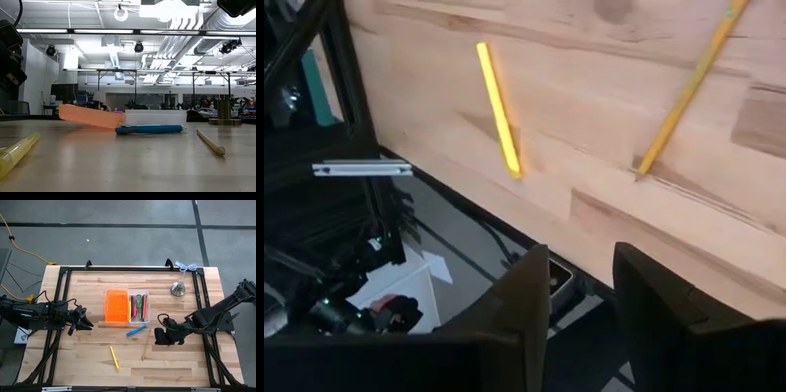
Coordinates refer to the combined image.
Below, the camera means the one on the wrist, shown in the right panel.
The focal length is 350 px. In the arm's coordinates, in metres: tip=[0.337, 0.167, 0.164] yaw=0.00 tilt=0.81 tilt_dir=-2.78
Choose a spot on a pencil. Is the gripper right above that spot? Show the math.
Pencil: pixel (686, 92)
Spot straight below the gripper: (761, 113)
Gap right in the picture ≈ -0.046 m
Gap up in the picture ≈ 0.002 m
Picture right, in the arm's axes = (cos(yaw), sin(yaw)) = (cos(0.00), sin(0.00)) = (1.000, 0.000)
Picture up, in the arm's axes = (-sin(yaw), cos(yaw)) = (0.000, 1.000)
Move = gap right * picture right + gap up * picture up = -0.046 * (1.000, 0.000) + 0.002 * (0.000, 1.000) = (-0.046, 0.002) m
New position = tip + move = (0.337, 0.167) + (-0.046, 0.002) = (0.291, 0.169) m
Distance to move = sqrt((-0.046)^2 + 0.002^2) = 0.046 m
Lined up (within 0.02 m)? 0.046 >= 0.02, so no
